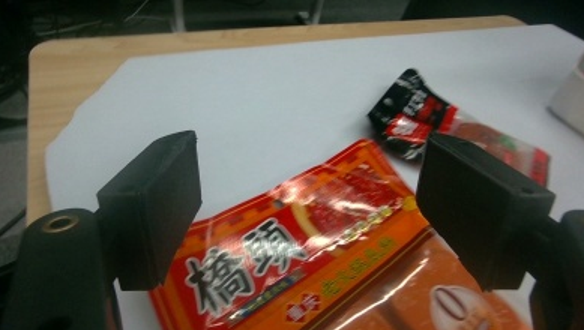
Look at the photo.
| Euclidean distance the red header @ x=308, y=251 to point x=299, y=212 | 0.028 meters |
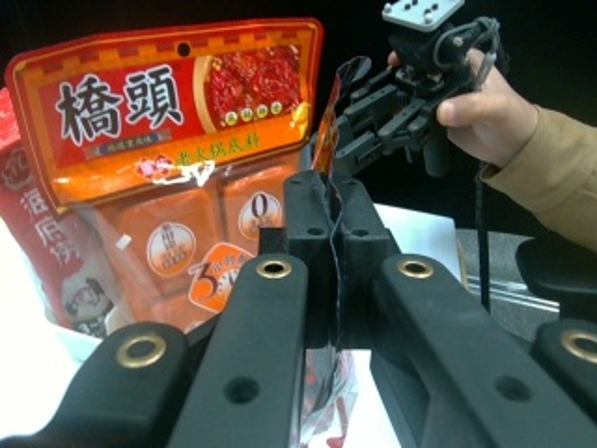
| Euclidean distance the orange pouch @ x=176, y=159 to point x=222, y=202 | 0.043 meters |
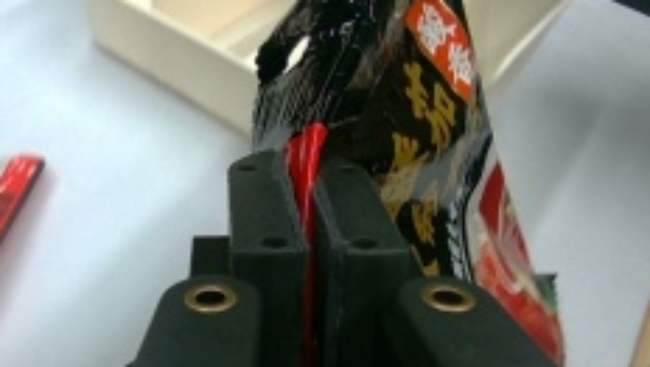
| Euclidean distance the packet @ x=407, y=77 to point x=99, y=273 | 0.174 meters |
